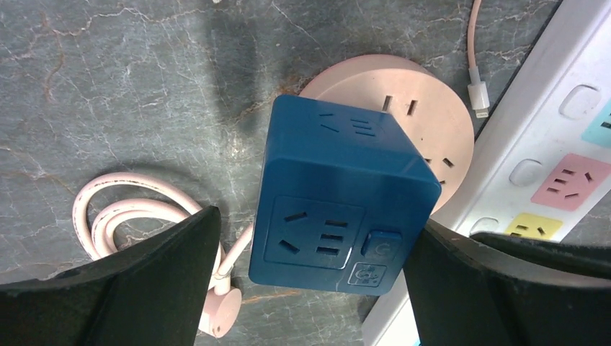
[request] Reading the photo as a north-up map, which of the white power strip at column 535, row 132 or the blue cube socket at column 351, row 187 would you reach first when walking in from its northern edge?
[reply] the white power strip
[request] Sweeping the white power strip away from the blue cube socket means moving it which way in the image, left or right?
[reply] right
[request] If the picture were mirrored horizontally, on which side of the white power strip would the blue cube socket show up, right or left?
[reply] right
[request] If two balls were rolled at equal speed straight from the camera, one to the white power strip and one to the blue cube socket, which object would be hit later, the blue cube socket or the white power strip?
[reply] the white power strip
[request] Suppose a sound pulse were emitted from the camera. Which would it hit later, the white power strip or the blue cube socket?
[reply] the white power strip
